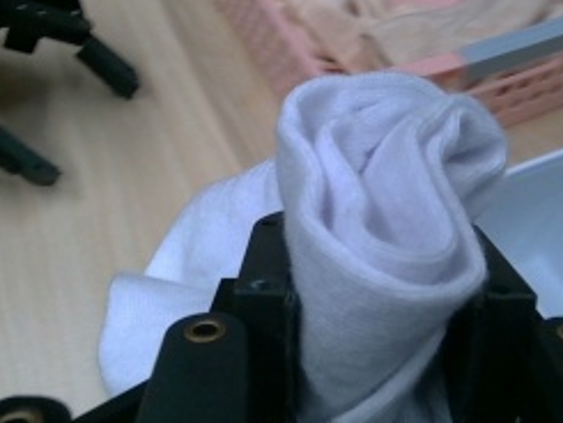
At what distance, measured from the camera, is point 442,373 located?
0.282 ft

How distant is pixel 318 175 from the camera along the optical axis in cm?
8.1

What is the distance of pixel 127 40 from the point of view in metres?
0.381

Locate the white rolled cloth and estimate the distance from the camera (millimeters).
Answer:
(382, 203), 81 millimeters

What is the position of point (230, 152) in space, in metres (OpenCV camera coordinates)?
(-0.030, -0.035, 0.306)

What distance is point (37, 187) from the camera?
30.2cm

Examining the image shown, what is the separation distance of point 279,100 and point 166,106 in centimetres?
7.5

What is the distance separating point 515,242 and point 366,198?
175 millimetres

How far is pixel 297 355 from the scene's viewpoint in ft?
0.260

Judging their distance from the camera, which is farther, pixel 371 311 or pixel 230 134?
pixel 230 134

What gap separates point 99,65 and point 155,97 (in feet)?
0.128

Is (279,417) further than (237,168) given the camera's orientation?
No

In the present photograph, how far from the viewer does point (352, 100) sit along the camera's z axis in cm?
9.4

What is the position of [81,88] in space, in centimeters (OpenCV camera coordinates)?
(-13.7, -8.4, 35.1)

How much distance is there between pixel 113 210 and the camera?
0.942ft

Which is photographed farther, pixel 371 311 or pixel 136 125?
pixel 136 125

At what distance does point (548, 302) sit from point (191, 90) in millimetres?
251

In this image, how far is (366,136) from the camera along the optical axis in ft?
0.291
